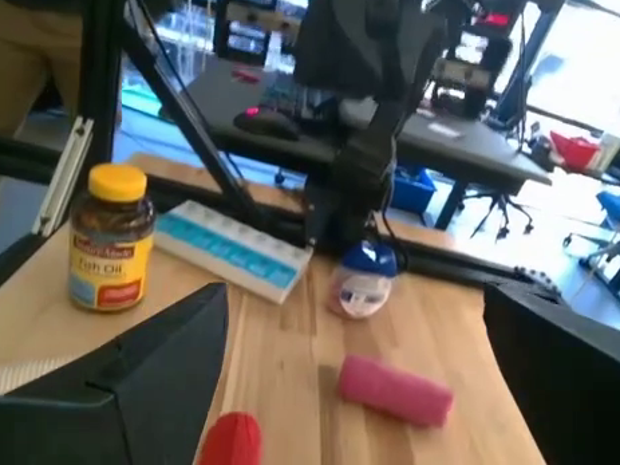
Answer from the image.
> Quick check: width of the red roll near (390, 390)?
40 millimeters
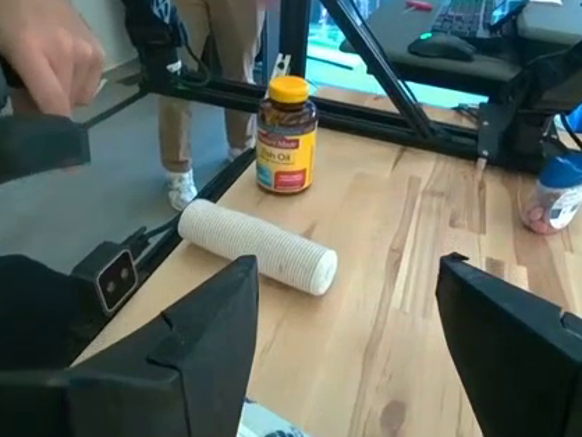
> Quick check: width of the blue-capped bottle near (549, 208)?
54 millimeters
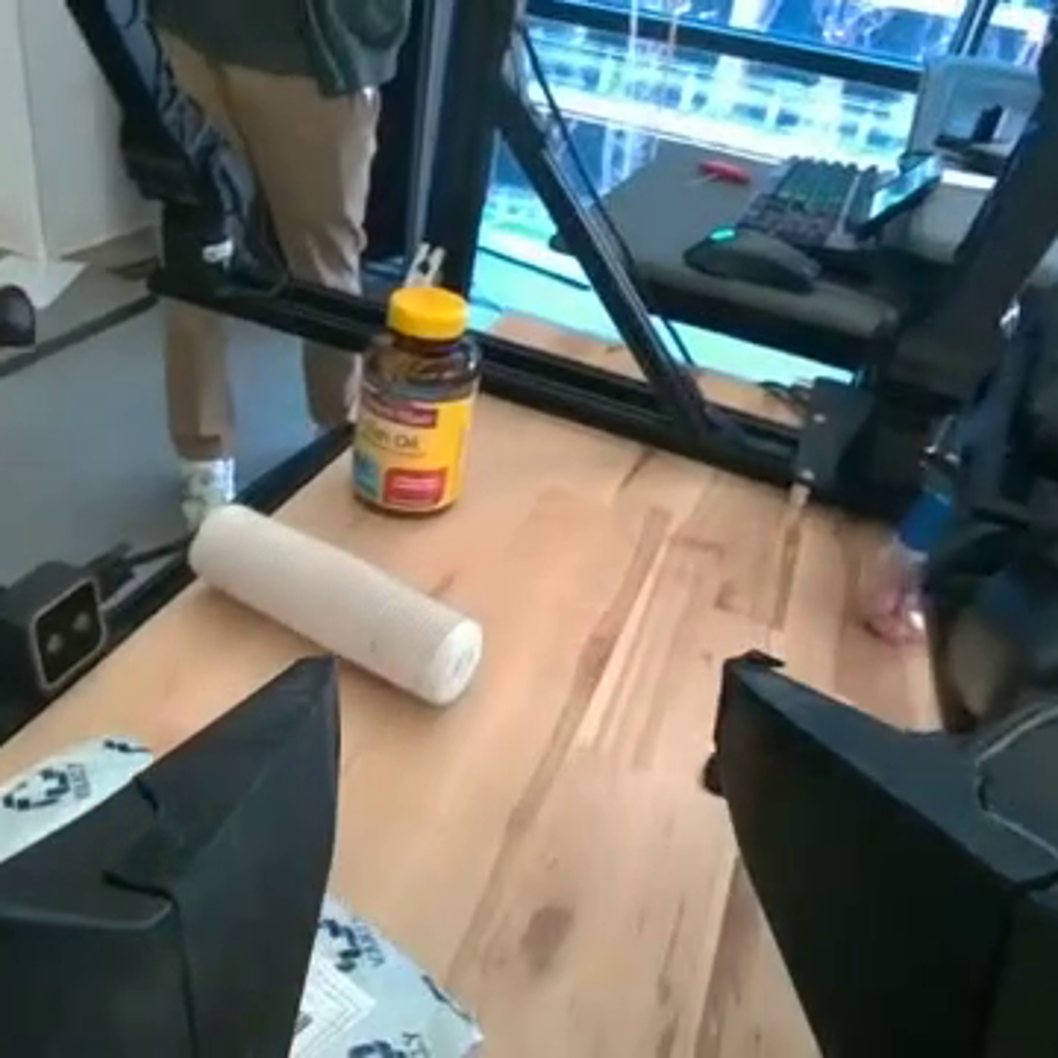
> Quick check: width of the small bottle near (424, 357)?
69 millimeters
